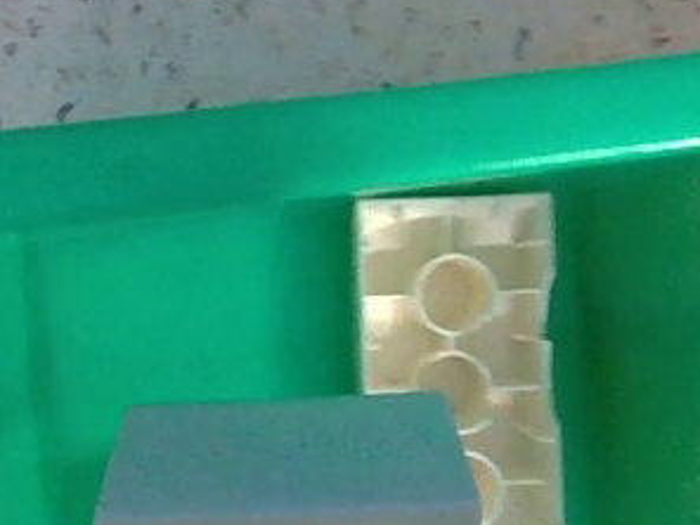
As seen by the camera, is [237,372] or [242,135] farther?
[237,372]

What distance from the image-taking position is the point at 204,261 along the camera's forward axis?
0.551ft

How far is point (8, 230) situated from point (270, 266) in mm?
79

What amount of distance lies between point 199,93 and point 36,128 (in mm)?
81

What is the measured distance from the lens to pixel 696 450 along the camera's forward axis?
0.128 metres

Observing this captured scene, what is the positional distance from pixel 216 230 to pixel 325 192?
77 mm

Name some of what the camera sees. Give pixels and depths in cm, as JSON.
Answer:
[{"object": "cream brick", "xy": [280, 509], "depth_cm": 7.7}]

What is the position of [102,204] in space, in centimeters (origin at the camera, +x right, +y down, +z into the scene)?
(-2.5, -0.6, 9.3)

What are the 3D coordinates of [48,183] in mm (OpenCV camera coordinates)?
(-31, -8, 93)

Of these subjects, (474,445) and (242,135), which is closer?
(242,135)

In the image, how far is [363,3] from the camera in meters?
0.174

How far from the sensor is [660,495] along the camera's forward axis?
0.141m

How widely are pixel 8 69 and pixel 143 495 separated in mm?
115

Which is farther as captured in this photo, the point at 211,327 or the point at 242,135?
the point at 211,327

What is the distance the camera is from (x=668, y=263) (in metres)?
0.133

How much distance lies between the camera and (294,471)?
3.23 inches

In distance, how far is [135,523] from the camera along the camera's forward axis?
7.7cm

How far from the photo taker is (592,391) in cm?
16.7
